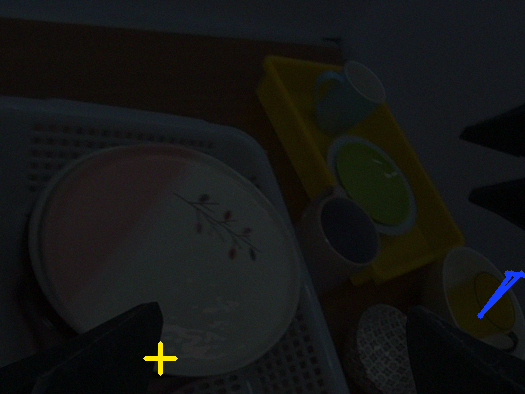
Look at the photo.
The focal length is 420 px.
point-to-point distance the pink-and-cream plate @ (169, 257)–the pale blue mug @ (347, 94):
427 mm
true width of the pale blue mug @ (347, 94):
119 mm
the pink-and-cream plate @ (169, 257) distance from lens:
335 mm
